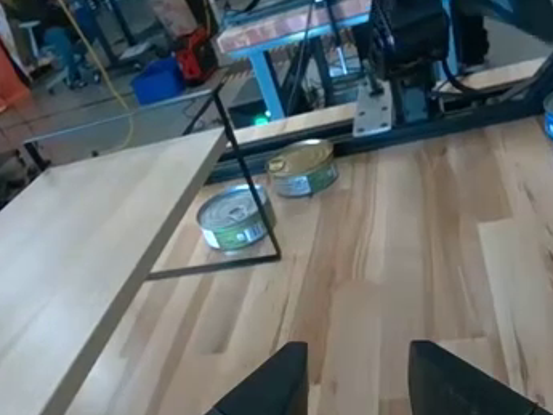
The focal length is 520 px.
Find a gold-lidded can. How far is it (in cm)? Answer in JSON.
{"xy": [302, 167], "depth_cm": 62.0}
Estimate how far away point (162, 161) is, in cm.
43.2
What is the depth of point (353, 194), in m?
0.59
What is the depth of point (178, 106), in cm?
396.4
